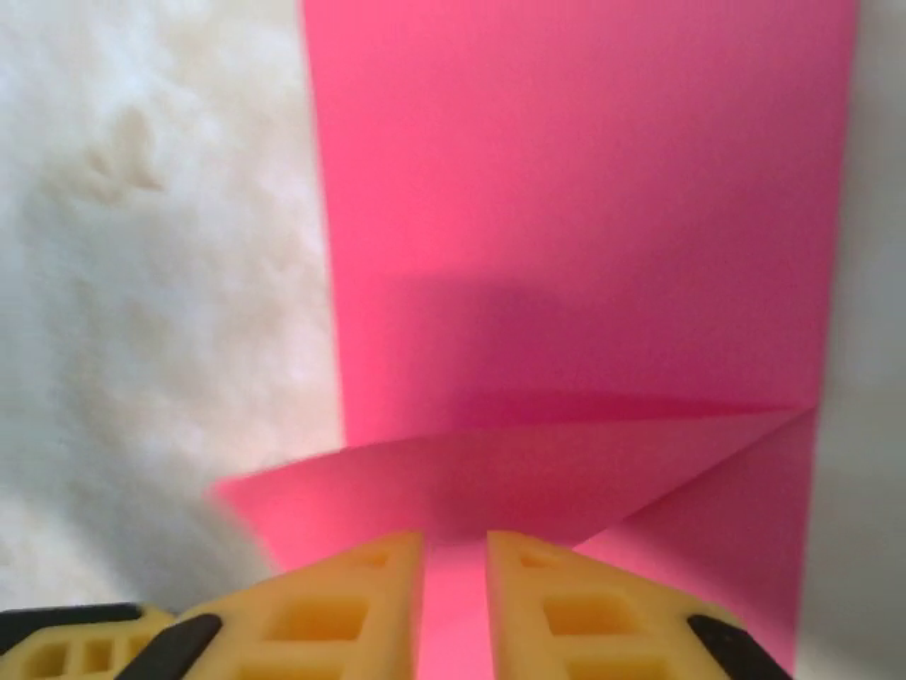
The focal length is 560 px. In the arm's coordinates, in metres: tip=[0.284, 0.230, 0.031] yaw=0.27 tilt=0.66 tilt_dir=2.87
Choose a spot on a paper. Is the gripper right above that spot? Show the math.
Paper: at (583, 191)
Going straight down, the gripper lands at: (493, 528)
Offset right in the image: about 0.015 m
Offset up in the image: about 0.060 m
Image right, in the arm's axes = (cos(yaw), sin(yaw)) = (cos(0.27), sin(0.27)) = (0.964, 0.267)
Image up, in the arm's axes = (-sin(yaw), cos(yaw)) = (-0.267, 0.964)
Move = offset right * image right + offset up * image up = 0.015 * (0.964, 0.267) + 0.060 * (-0.267, 0.964) = (-0.002, 0.062) m
Goal = tip + move = (0.284, 0.230) + (-0.002, 0.062) = (0.282, 0.292) m
Length of the move = sqrt((-0.002)^2 + 0.062^2) = 0.062 m
Lined up (within 0.02 m)? 0.062 >= 0.02, so no
